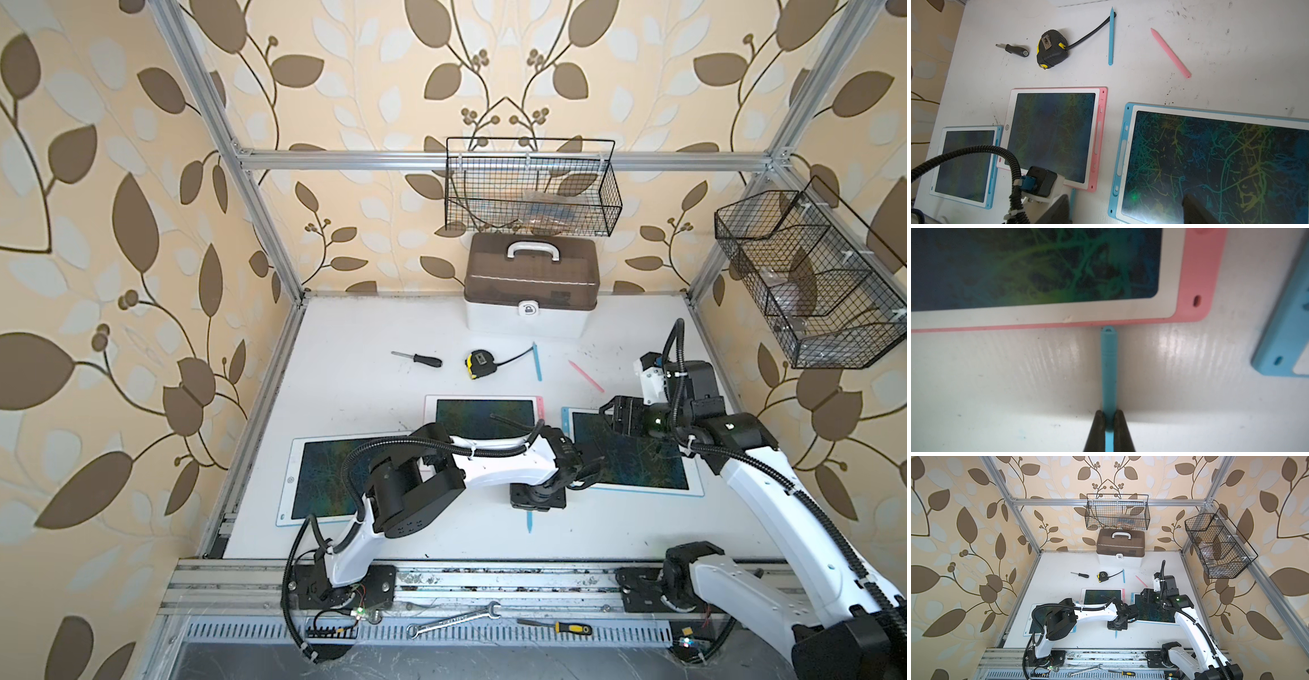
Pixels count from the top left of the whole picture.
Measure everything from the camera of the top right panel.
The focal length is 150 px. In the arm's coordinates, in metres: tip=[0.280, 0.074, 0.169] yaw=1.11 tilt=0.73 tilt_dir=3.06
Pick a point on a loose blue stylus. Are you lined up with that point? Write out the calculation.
Loose blue stylus: at (1110, 36)
Spot straight below the gripper: (1154, 174)
Offset right in the picture ≈ -0.079 m
Offset up in the picture ≈ 0.250 m
Picture right, in the arm's axes = (cos(yaw), sin(yaw)) = (cos(1.11), sin(1.11)) = (0.445, 0.896)
Picture up, in the arm's axes = (-sin(yaw), cos(yaw)) = (-0.896, 0.445)
Move = offset right × picture right + offset up × picture up = -0.079 × (0.445, 0.896) + 0.250 × (-0.896, 0.445) = (-0.259, 0.040) m
Target = tip + move = (0.280, 0.074) + (-0.259, 0.040) = (0.021, 0.114) m
Length of the move = √((-0.259)² + 0.040²) = 0.262 m
Lined up (within 0.02 m)? 0.262 ≥ 0.02, so no
